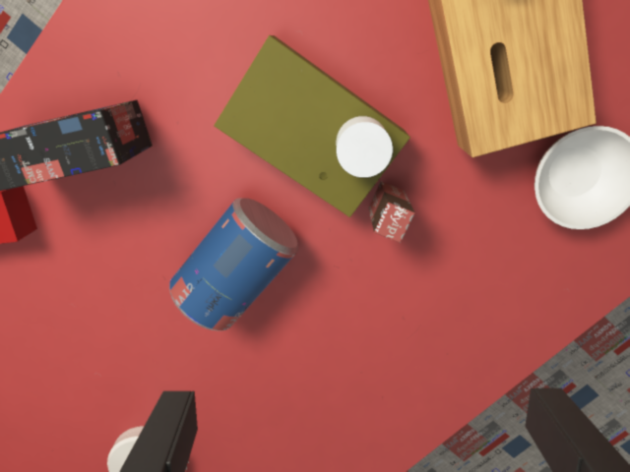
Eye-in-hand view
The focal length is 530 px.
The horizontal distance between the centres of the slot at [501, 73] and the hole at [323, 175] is 16.4 centimeters.
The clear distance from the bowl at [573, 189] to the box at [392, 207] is 11.2 centimeters.
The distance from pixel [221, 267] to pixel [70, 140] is 15.8 centimeters.
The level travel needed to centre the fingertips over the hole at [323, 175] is 3.0 centimeters.
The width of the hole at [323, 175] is 0.7 centimeters.
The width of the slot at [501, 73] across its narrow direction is 1.2 centimeters.
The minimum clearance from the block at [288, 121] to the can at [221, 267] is 4.4 centimeters.
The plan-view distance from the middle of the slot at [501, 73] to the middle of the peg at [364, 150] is 12.1 centimeters.
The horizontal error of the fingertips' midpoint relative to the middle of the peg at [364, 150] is 1.9 centimeters.
